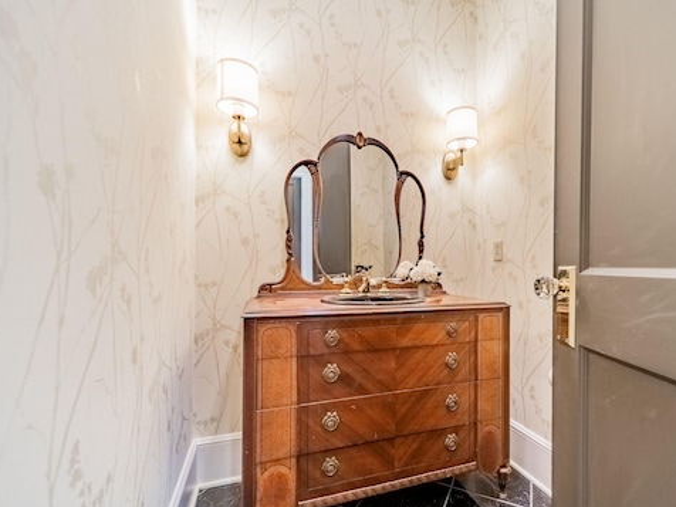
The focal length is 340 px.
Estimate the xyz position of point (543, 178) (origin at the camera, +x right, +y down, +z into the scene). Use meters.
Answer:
(0.95, -0.34, 1.46)

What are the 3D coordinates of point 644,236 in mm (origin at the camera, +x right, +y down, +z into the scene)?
(466, -26, 462)

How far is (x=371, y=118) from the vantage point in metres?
1.86

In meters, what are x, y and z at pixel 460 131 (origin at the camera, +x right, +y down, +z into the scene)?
(0.68, -0.66, 1.80)

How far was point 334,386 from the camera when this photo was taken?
3.87ft

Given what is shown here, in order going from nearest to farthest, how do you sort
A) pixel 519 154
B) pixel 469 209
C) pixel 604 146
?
1. pixel 604 146
2. pixel 519 154
3. pixel 469 209

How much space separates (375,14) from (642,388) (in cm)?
207

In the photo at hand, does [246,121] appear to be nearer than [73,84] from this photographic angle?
No

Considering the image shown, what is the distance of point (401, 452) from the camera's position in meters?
1.23

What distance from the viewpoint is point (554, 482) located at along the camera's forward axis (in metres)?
0.62

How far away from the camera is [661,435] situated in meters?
0.43

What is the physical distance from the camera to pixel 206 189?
1.69 meters

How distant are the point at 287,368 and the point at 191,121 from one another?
44.4 inches

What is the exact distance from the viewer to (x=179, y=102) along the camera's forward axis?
1334 millimetres

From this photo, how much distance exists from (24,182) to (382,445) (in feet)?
4.02

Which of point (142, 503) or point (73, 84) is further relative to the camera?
point (142, 503)

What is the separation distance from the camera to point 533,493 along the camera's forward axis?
136 cm

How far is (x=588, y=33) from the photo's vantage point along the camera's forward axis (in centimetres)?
57

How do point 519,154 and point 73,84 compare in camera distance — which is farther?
point 519,154

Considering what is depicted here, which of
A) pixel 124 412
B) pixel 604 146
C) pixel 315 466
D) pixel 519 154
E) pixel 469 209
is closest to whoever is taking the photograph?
pixel 604 146

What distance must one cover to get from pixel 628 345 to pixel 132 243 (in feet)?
3.27

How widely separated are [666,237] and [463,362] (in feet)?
3.26

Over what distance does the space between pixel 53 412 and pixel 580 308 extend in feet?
2.81
